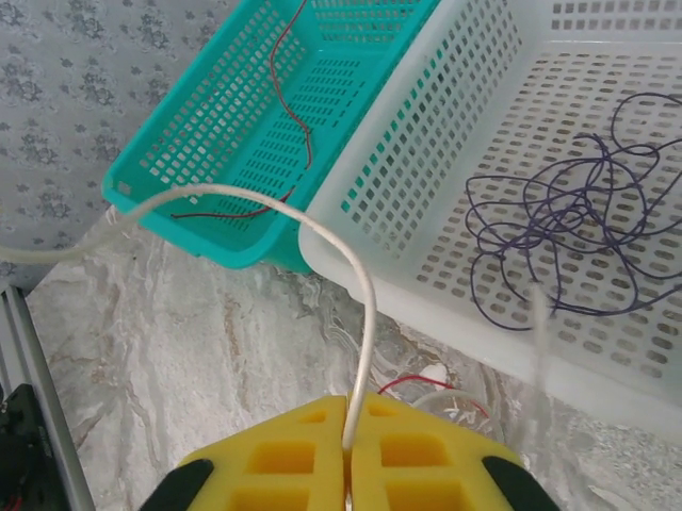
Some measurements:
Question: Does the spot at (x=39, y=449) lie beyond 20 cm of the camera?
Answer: yes

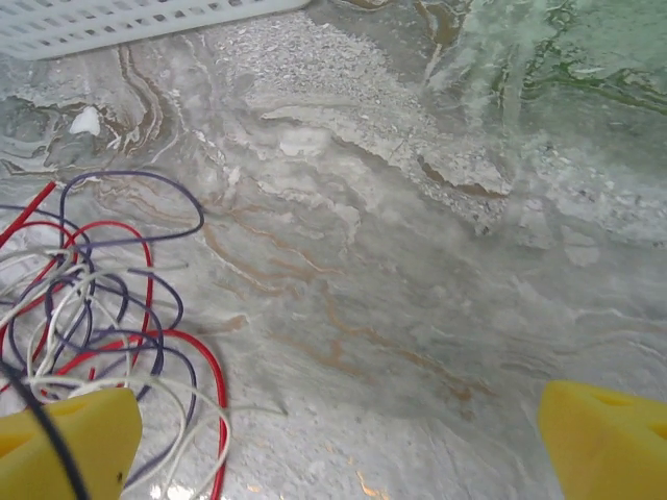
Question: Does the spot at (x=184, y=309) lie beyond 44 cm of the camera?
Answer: no

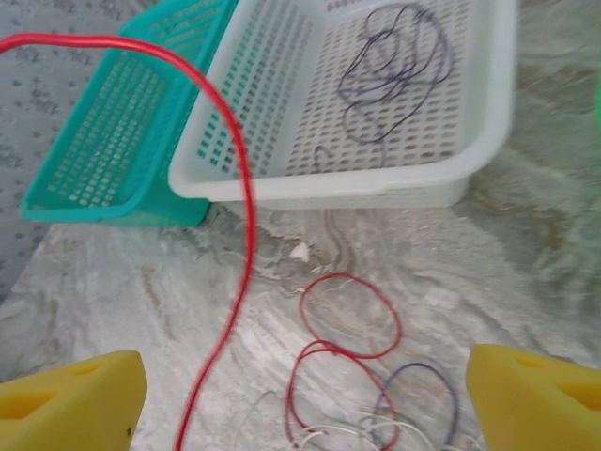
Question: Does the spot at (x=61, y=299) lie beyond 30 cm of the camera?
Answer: yes

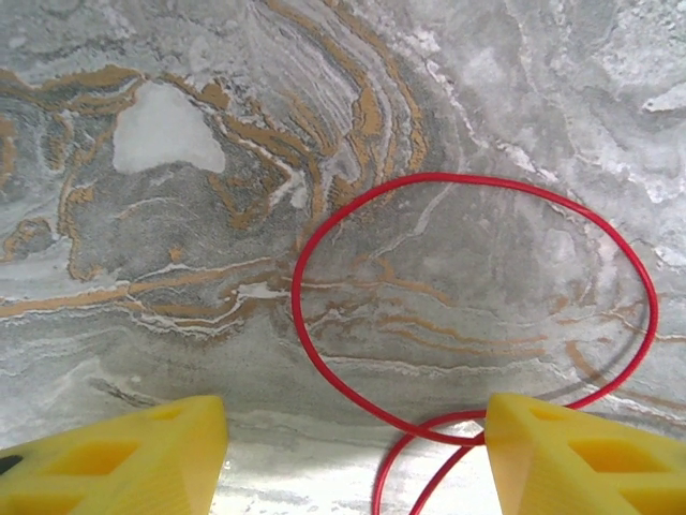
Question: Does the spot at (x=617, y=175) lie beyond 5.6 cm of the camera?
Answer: yes

